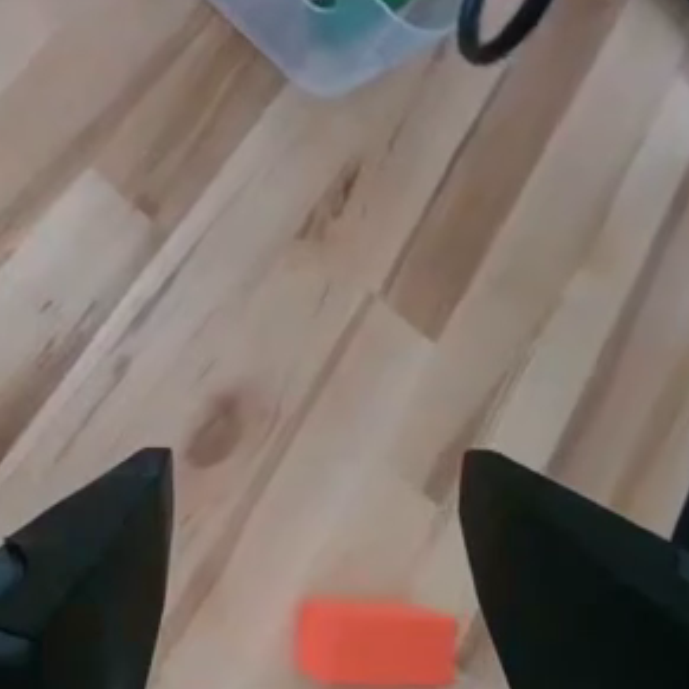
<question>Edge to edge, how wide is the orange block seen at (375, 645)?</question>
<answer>1.3 inches.</answer>
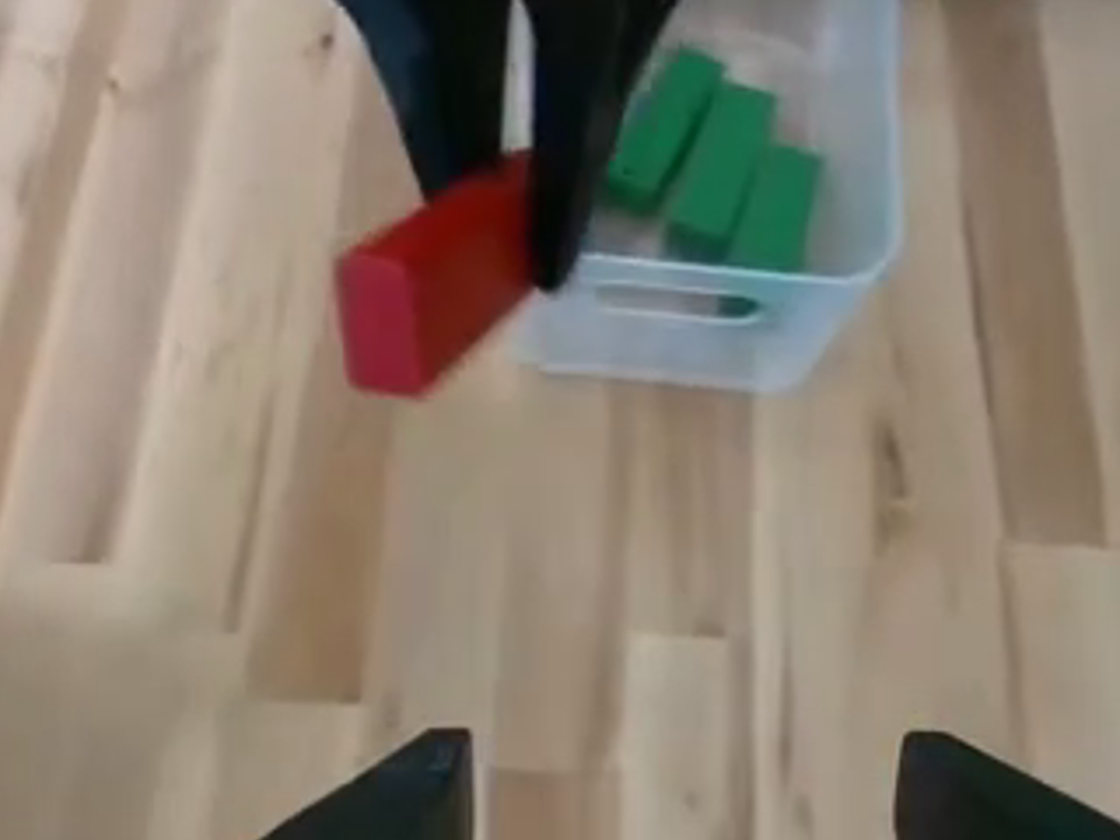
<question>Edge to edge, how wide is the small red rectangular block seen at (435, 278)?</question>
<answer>0.9 inches.</answer>
